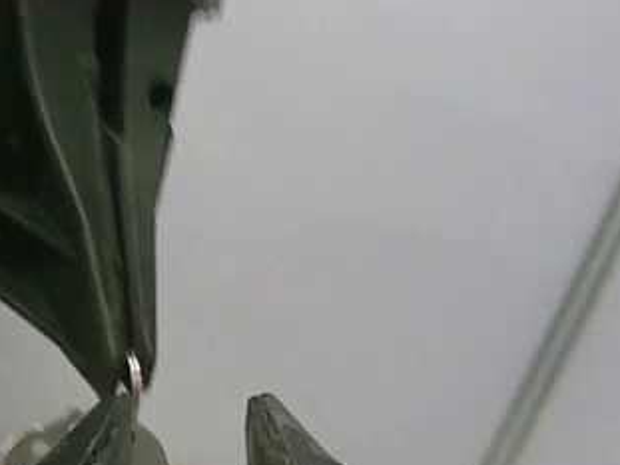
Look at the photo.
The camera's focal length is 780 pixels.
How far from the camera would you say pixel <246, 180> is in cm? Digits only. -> 83.3
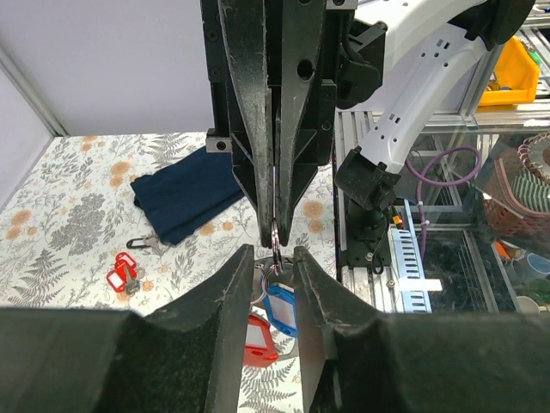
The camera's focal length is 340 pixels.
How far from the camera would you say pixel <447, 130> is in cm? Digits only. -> 74.4
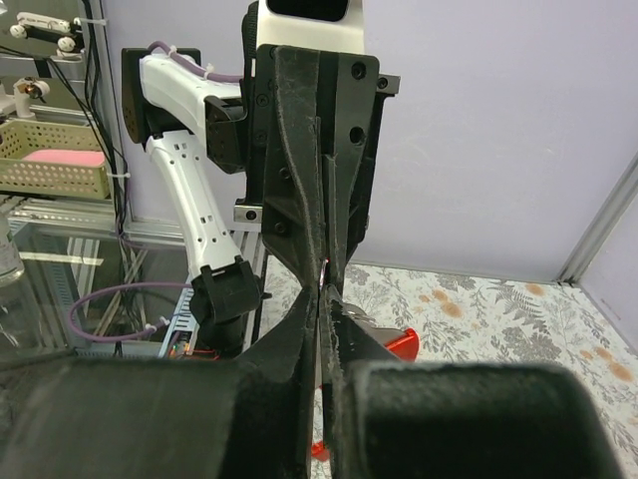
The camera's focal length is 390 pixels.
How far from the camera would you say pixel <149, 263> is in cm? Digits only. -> 73.3
